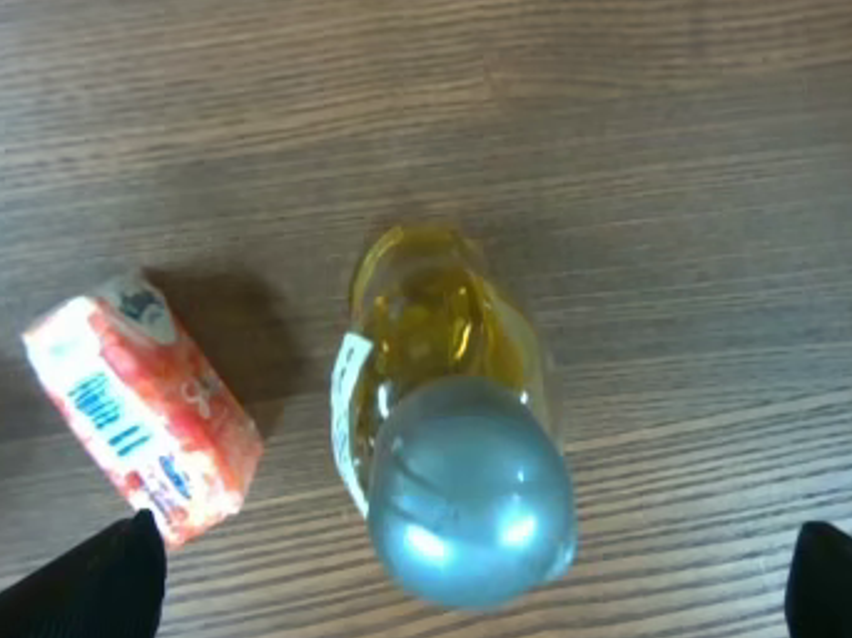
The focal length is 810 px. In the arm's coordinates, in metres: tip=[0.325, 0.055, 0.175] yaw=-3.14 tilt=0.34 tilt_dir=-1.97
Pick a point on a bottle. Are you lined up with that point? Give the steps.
Bottle: pixel (447, 452)
Spot straight below the gripper: (455, 495)
Offset right in the image ≈ -0.001 m
Offset up in the image ≈ 0.005 m
Image right, in the arm's axes = (cos(yaw), sin(yaw)) = (cos(-3.14), sin(-3.14)) = (-1.000, -0.002)
Image up, in the arm's axes = (-sin(yaw), cos(yaw)) = (0.002, -1.000)
Move = offset right · image right + offset up · image up = -0.001 · (-1.000, -0.002) + 0.005 · (0.002, -1.000) = (0.001, -0.005) m
Goal = tip + move = (0.325, 0.055) + (0.001, -0.005) = (0.326, 0.050) m
Length of the move = √(0.001² + (-0.005)²) = 0.005 m
Lined up (within 0.02 m)? 0.005 < 0.02, so yes
